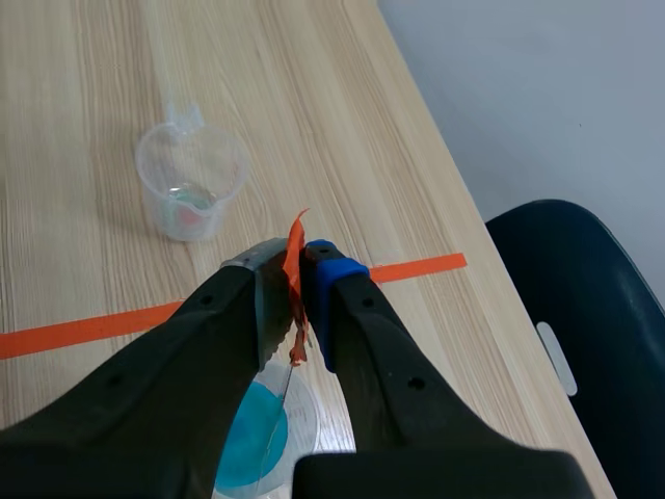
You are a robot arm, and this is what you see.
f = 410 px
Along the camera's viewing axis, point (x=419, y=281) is 49.9 cm out.
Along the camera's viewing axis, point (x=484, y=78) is 88.7 cm out.
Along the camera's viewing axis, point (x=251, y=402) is 35.2 cm out.
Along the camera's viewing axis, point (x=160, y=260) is 39.4 cm out.
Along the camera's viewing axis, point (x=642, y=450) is 49.8 cm out.
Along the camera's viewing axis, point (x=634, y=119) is 82.5 cm out.
